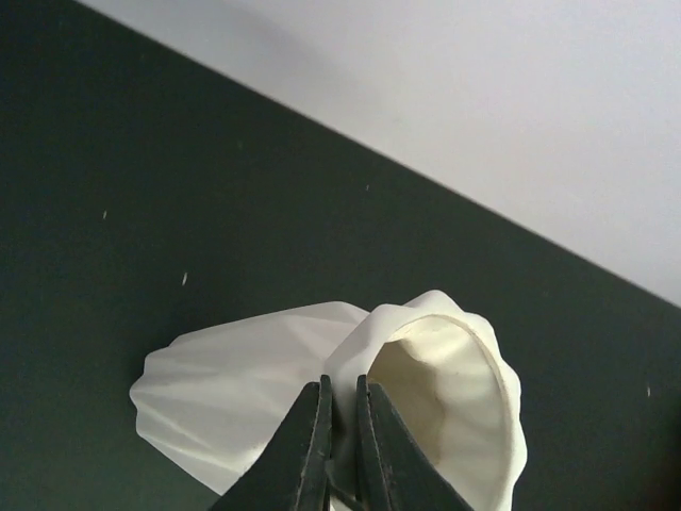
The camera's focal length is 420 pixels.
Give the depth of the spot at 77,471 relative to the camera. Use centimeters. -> ~26.4 cm
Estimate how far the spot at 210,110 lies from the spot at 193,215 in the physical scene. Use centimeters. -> ~9.3 cm
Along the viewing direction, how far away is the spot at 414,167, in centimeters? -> ~43.2 cm
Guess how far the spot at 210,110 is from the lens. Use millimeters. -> ~347 mm
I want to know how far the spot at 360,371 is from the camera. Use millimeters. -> ~95 mm
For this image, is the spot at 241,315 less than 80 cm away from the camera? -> yes
